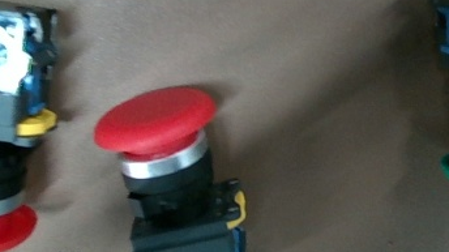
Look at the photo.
What's the minimum gripper opening that fits around the red-capped button @ [154, 124]? I'd say 38 mm.
